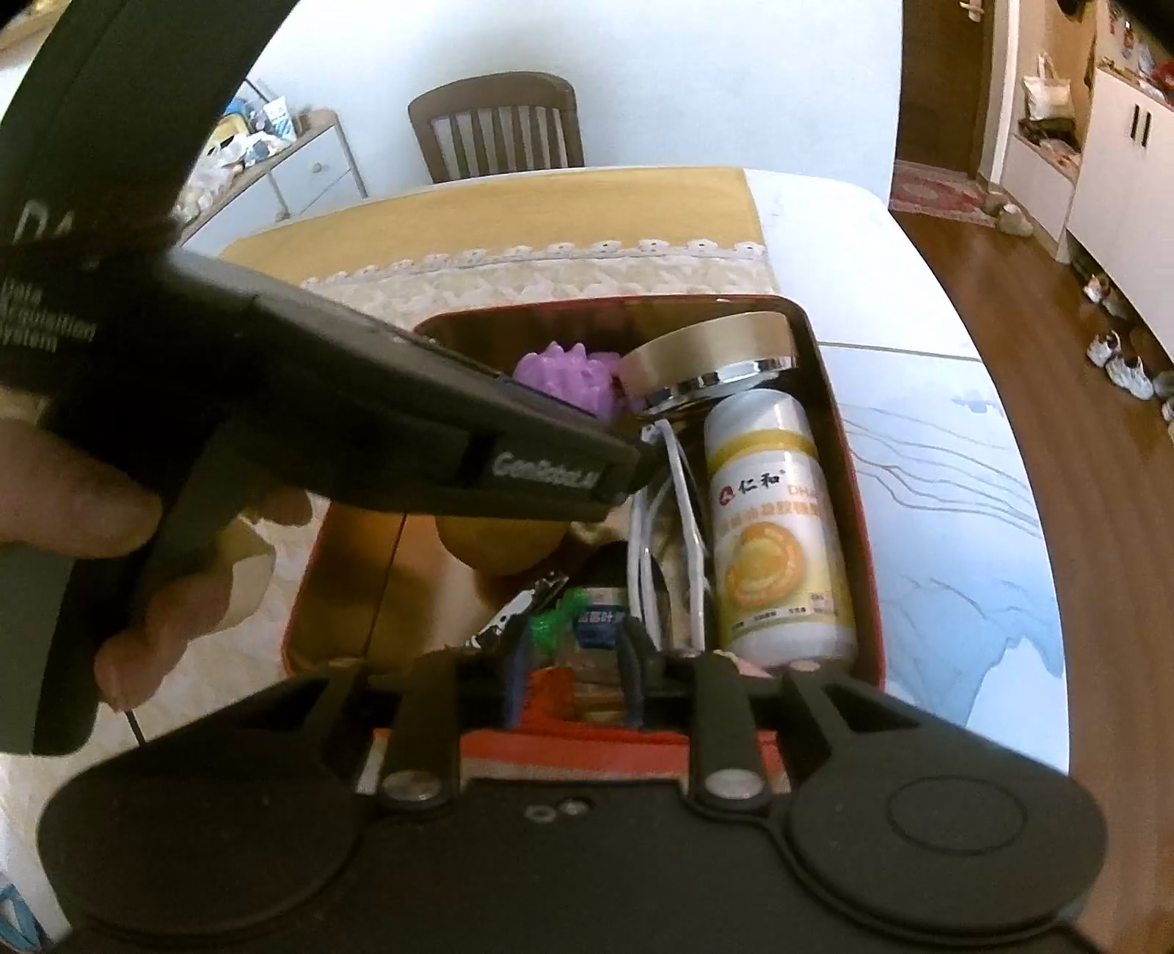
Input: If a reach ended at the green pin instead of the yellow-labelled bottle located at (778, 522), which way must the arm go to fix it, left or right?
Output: right
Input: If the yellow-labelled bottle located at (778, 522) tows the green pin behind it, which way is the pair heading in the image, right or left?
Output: right
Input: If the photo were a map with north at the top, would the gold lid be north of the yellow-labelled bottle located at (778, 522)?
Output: yes
